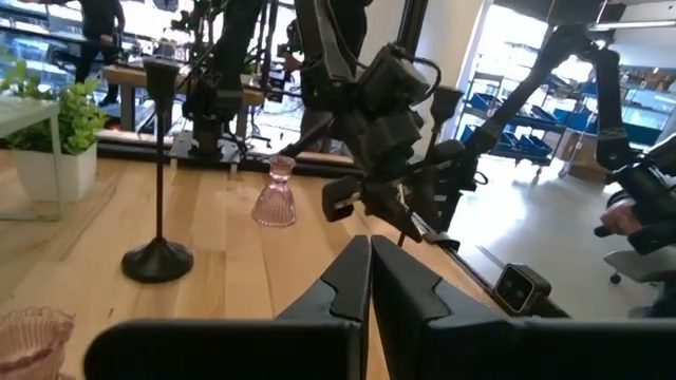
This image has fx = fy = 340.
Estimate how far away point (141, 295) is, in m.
0.325
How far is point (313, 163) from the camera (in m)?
0.768
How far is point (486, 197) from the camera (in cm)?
372.3
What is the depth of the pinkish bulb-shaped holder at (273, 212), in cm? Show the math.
Actual size ~ 10.2 cm
Edges: (274, 156), (274, 226)
Size in pixels = 226 - 156 = 70 px
Distance from the camera = focal length * actual size / size in pixels = 340 * 10.2 / 70 = 49.5 cm
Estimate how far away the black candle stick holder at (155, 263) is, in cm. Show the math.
Actual size ~ 21.4 cm
Edges: (157, 59), (157, 282)
Size in pixels = 282 - 59 = 223 px
Distance from the camera = focal length * actual size / size in pixels = 340 * 21.4 / 223 = 32.6 cm
